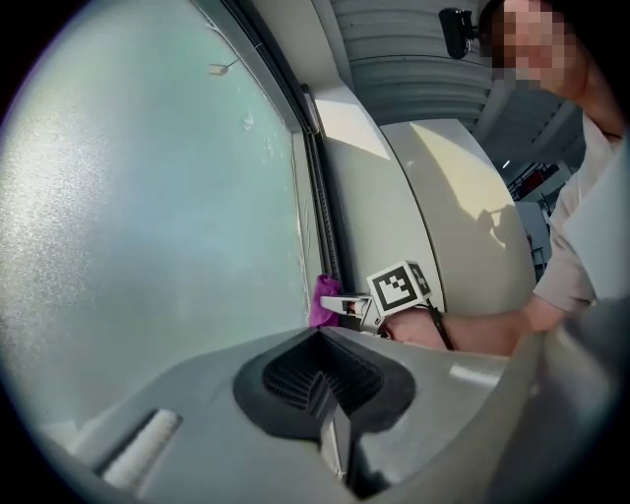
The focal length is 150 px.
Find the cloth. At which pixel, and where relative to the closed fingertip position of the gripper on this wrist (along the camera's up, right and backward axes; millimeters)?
(322, 316), offset (-81, 3, -183)

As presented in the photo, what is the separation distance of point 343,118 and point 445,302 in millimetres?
889

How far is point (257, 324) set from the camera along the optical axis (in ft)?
0.673

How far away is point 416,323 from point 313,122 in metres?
0.727

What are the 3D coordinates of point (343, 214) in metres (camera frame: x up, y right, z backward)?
(0.132, 0.089, -0.496)

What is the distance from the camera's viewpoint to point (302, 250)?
400mm

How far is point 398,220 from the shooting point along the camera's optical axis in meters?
0.432

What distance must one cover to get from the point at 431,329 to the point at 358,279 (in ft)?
0.900

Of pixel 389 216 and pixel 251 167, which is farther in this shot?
pixel 389 216

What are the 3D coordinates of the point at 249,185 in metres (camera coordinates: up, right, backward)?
(0.120, -0.122, -0.240)

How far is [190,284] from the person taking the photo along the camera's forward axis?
12.5 cm

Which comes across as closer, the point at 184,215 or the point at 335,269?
the point at 184,215

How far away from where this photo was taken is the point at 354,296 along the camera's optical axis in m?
0.248

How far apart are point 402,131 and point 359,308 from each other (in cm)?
71.8

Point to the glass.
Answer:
[148,196]

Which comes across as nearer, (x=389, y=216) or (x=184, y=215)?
(x=184, y=215)

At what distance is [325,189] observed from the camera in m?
0.458

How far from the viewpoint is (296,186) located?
0.452 metres

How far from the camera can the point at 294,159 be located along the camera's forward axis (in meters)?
0.481
